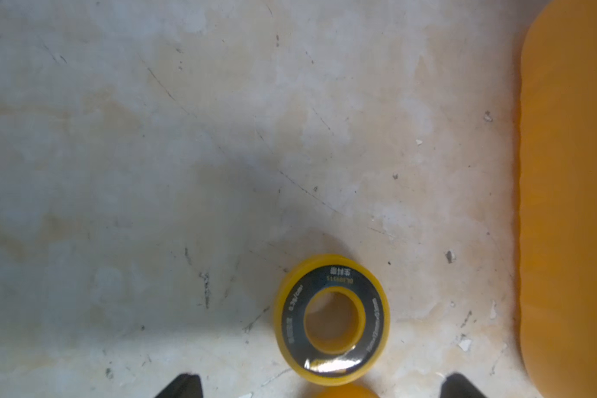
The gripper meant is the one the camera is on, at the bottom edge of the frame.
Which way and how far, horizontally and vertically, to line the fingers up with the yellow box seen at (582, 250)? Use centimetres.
Right 10.7 centimeters / up 2.4 centimeters.
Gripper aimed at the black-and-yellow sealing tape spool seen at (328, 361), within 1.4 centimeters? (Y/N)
N.
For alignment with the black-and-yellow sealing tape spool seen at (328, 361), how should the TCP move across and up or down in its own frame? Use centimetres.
Right 0.1 centimeters / down 2.5 centimeters.
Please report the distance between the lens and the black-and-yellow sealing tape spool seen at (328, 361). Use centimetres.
Around 13.2 centimeters.
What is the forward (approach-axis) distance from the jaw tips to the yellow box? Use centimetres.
Around 4.0 centimeters.
